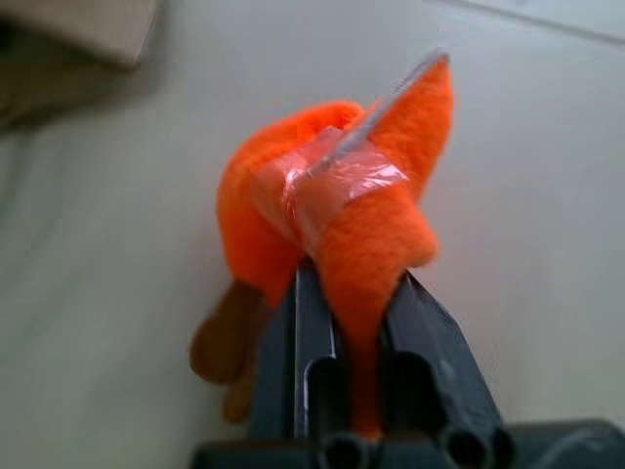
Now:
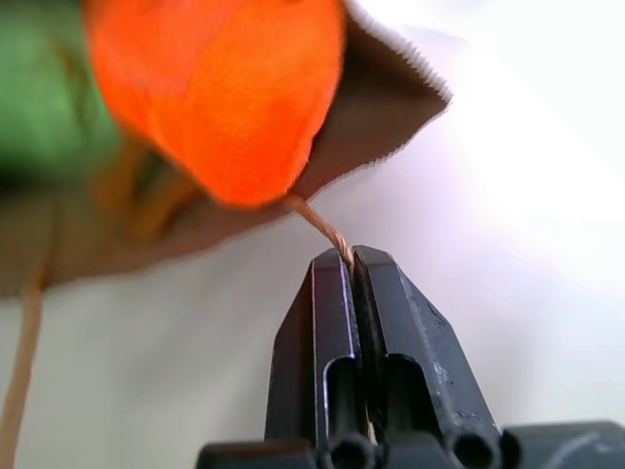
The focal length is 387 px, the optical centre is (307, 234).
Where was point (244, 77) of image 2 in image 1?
out of view
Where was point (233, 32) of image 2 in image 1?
out of view
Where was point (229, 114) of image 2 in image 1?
out of view
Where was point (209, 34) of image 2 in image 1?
out of view
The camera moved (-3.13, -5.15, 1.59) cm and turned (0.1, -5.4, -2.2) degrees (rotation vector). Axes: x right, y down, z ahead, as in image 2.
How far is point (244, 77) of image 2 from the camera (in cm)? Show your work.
Match in image 1: out of view, so can't triangulate
Estimated depth ~ 10.0 cm
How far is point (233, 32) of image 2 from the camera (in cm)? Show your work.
Match in image 1: out of view, so can't triangulate
Estimated depth ~ 9.9 cm
